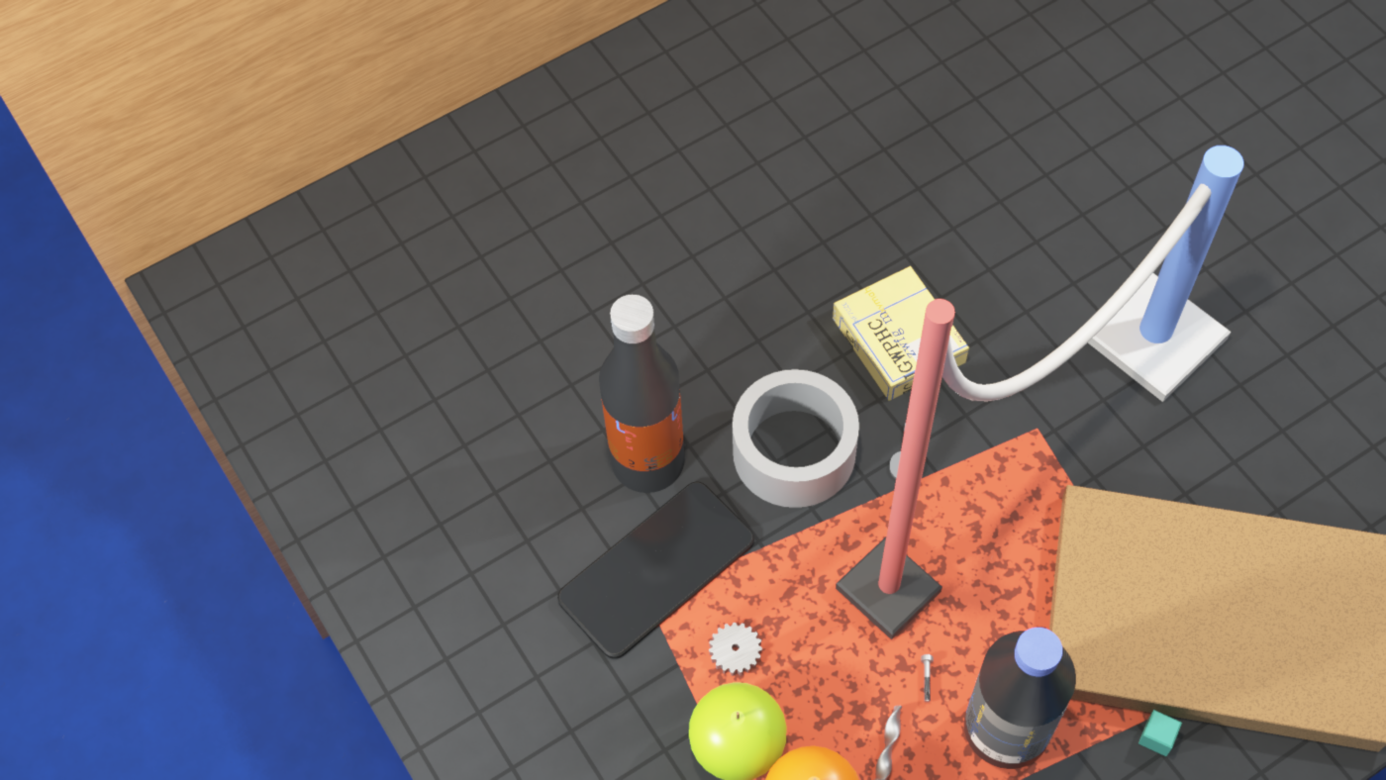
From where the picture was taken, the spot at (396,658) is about 1.4 m away.
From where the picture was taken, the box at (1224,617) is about 1.3 m away.
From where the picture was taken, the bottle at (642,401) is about 1.3 m away.
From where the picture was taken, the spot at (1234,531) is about 1.4 m away.
